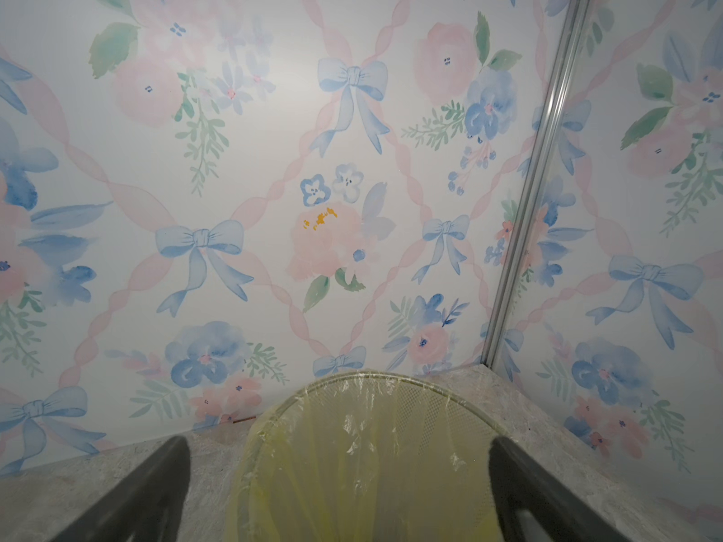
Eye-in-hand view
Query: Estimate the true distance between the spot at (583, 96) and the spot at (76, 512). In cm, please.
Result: ~121.4 centimeters
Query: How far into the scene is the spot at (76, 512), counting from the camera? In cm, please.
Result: ~43.4 centimeters
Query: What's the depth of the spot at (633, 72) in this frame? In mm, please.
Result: ~641 millimeters
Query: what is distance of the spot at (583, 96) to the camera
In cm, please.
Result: ~71.8 centimeters
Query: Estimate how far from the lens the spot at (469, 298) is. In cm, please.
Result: ~87.6 centimeters
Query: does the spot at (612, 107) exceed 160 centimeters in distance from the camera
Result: No
